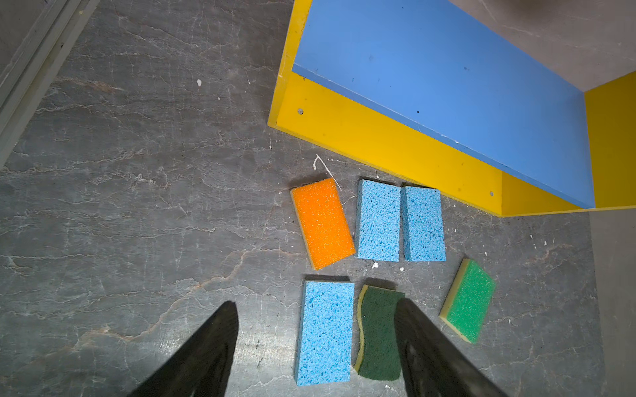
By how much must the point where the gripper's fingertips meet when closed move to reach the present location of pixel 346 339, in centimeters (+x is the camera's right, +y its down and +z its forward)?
(4.2, 14.9, 22.1)

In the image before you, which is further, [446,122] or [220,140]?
[220,140]

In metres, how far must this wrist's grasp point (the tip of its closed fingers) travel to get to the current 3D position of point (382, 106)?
0.217

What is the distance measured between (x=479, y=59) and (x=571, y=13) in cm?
37.5

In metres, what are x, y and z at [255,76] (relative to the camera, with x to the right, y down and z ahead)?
(-0.101, -0.168, 0.358)

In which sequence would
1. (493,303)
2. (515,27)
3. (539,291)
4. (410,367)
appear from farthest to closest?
(515,27) → (539,291) → (493,303) → (410,367)

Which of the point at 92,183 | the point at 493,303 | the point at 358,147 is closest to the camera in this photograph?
the point at 92,183

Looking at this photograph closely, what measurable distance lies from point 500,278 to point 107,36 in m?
0.762

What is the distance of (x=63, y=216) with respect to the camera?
0.255m

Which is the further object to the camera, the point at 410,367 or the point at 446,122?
the point at 446,122

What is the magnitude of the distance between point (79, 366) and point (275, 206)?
0.857ft

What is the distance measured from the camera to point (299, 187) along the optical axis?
0.330m

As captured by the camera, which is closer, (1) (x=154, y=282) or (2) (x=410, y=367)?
(2) (x=410, y=367)

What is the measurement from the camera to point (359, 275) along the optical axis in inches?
13.92

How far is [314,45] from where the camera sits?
0.756ft

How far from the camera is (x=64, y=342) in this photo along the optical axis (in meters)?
0.237

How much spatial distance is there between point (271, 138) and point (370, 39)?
0.603 feet

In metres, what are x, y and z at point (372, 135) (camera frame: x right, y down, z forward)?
(0.097, -0.089, 0.395)

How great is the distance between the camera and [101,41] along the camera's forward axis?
299 millimetres

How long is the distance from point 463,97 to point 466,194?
22.3 centimetres

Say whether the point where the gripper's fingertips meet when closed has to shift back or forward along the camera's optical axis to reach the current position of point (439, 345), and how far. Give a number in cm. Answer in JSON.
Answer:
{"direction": "back", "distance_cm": 2.7}

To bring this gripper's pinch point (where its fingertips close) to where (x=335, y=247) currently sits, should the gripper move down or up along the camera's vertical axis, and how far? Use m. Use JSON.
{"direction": "down", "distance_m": 0.030}

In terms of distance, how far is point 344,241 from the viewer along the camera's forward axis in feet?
1.095

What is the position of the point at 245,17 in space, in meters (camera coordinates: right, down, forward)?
(-0.120, -0.267, 0.371)

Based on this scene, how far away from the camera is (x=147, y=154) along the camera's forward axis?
0.293 m

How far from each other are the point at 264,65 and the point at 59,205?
1.036ft

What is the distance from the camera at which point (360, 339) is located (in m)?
0.333
